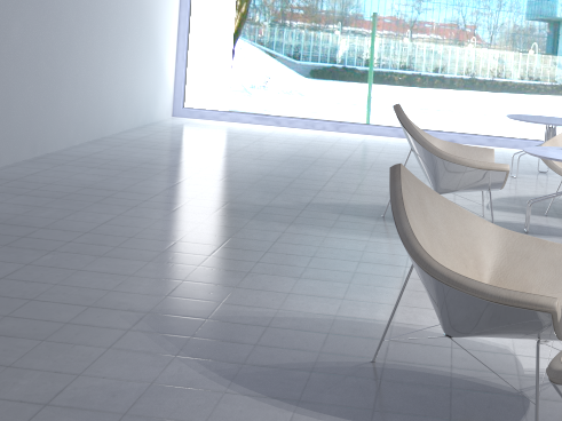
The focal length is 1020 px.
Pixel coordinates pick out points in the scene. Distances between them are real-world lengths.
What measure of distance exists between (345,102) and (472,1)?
2094 mm

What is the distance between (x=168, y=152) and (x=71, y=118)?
875 millimetres

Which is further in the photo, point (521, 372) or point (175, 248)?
point (175, 248)

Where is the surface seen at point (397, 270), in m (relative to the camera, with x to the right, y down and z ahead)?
(0.61, 0.31, 5.28)

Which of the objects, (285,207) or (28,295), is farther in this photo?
(285,207)

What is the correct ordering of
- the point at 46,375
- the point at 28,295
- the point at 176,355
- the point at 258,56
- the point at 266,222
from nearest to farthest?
the point at 46,375 < the point at 176,355 < the point at 28,295 < the point at 266,222 < the point at 258,56

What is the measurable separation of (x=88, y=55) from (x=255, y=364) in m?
5.85

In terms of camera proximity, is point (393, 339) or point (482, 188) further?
point (482, 188)

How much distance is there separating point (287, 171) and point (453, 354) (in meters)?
4.53

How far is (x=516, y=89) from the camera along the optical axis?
12791 mm

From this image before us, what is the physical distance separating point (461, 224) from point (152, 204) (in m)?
3.11

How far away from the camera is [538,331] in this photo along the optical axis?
3216mm

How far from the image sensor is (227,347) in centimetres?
391

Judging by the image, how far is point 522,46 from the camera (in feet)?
41.6

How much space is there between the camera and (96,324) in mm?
4086

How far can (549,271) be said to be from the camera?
3.81 metres

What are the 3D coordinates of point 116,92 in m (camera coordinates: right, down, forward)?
(-1.59, -1.15, 9.87)

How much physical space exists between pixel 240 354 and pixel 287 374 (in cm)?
26

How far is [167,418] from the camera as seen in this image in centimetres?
322

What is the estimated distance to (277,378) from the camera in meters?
3.62

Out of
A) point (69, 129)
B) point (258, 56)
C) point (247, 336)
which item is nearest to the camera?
point (247, 336)

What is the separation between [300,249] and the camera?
5.60 m

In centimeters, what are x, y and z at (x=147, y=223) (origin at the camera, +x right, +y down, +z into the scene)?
(-78, 7, 599)
